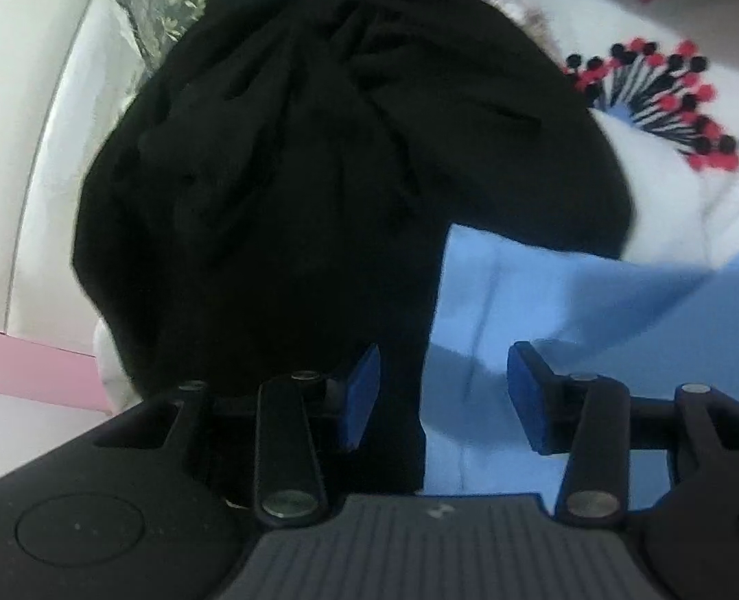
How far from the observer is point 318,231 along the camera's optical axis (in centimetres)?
18.2

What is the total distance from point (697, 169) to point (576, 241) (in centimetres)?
9.6

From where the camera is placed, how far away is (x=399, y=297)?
0.186 metres

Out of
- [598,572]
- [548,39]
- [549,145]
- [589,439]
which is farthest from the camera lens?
[548,39]

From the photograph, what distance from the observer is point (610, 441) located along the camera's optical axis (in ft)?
0.231

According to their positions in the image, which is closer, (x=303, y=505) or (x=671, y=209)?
(x=303, y=505)

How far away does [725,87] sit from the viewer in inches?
7.43

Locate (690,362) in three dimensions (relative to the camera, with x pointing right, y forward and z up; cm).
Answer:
(10.7, 14.7, -2.4)

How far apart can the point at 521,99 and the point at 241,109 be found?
4.03 inches

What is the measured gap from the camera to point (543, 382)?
9.8 centimetres

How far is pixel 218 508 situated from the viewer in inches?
2.36

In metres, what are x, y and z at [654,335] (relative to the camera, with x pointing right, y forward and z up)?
(0.097, 0.155, -0.014)

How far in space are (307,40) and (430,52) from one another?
49 mm

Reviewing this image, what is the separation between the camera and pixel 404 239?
0.181m

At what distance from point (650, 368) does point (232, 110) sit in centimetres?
17.6

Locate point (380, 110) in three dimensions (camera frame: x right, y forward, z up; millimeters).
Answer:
(3, 175, 68)

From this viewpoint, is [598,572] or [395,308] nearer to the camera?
[598,572]

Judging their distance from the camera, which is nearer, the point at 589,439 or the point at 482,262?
the point at 589,439

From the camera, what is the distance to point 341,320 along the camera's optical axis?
19.0cm

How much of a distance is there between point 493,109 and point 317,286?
89 mm

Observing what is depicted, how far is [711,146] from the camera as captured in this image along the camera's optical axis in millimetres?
195

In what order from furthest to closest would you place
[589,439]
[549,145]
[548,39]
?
[548,39] > [549,145] > [589,439]

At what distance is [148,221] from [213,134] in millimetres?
51
